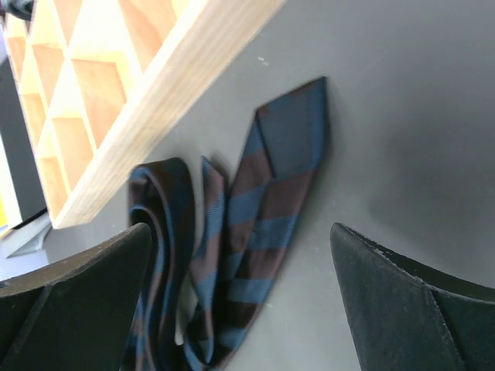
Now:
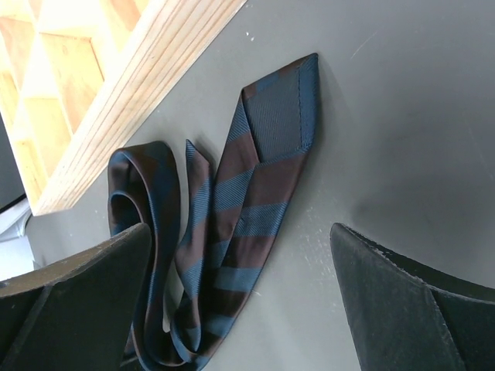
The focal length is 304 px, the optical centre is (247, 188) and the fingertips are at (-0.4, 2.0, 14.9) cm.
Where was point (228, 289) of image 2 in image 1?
[240, 301]
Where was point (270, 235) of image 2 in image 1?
[281, 247]
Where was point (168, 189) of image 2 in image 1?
[185, 204]
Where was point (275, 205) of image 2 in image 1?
[286, 218]
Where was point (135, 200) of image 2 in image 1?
[153, 214]
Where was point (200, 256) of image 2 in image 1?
[214, 269]
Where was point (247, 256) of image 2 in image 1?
[259, 267]
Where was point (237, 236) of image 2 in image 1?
[249, 248]
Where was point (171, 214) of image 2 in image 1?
[187, 227]
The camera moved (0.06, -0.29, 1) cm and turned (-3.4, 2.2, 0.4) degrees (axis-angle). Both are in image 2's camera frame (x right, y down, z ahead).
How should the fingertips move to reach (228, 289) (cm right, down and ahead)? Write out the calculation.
Match in image 1: (240, 301)
Lens distortion: small
Corrected for the turn = (240, 301) rotated by (3.4, -2.2, -0.4) degrees = (229, 281)
Disparity in y = 281 - 289 = -8 px, too small to triangulate
Estimated depth ~ 22.4 cm
Right of the camera = (x - centre x) * depth / focal length = (228 - 247) * 22.4 / 304 = -1.4 cm
Down from the camera = (y - centre y) * depth / focal length = (289 - 188) * 22.4 / 304 = 7.4 cm
Offset = (right, down, depth) - fingertips = (-1.4, 7.4, 22.4) - (-0.4, 2.0, 14.9) = (-1.0, 5.4, 7.5) cm
Would closing now pinch that exact spot? no
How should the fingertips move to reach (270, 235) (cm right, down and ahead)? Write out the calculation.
Match in image 1: (281, 247)
Lens distortion: small
Corrected for the turn = (281, 247) rotated by (3.4, -2.2, -0.4) degrees = (269, 228)
Disparity in y = 228 - 235 = -7 px, too small to triangulate
Estimated depth ~ 18.0 cm
Right of the camera = (x - centre x) * depth / focal length = (270 - 247) * 18.0 / 304 = 1.4 cm
Down from the camera = (y - centre y) * depth / focal length = (235 - 188) * 18.0 / 304 = 2.8 cm
Offset = (right, down, depth) - fingertips = (1.4, 2.8, 18.0) - (-0.4, 2.0, 14.9) = (1.8, 0.8, 3.1) cm
Would closing now pinch that exact spot? no
